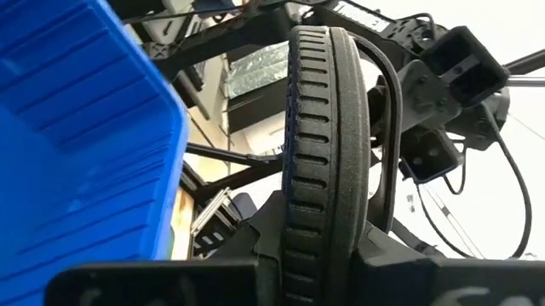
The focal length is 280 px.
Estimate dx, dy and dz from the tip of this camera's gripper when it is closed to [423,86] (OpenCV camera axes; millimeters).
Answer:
(117, -79, 126)

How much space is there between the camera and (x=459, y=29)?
228 millimetres

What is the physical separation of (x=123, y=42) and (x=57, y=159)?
0.657 feet

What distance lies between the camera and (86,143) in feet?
1.363

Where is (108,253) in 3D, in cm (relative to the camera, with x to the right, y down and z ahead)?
(-16.4, 9.7, 27.0)

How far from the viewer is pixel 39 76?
35.5 cm

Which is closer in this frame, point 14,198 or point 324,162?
point 324,162

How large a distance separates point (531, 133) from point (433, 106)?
2.588 m

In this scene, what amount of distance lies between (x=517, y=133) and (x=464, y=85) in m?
2.624

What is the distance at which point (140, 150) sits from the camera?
37.8 centimetres

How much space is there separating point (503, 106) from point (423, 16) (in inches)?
6.28

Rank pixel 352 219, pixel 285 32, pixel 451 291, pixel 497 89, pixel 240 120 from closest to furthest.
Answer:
pixel 451 291, pixel 352 219, pixel 497 89, pixel 285 32, pixel 240 120

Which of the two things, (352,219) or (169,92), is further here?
(169,92)

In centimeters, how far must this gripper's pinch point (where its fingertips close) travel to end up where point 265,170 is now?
61.8

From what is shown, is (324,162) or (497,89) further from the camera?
(497,89)

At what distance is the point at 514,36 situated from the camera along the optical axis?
221.4 cm

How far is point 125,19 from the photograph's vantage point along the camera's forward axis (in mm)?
741

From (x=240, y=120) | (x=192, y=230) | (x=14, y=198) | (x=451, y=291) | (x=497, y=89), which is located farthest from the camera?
(x=240, y=120)

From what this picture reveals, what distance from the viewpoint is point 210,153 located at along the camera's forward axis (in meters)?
0.655

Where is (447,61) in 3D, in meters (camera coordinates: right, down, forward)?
(0.149, -0.081, 0.235)

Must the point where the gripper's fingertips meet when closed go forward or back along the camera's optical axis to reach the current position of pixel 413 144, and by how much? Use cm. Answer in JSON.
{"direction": "forward", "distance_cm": 18.6}

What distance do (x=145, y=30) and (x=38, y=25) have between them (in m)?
0.485

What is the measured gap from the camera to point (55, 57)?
346 mm

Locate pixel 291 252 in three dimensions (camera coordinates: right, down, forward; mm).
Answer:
(4, 23, 66)

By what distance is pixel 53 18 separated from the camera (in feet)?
1.045

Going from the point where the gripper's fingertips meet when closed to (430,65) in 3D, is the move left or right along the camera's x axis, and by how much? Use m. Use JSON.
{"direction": "right", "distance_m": 0.127}
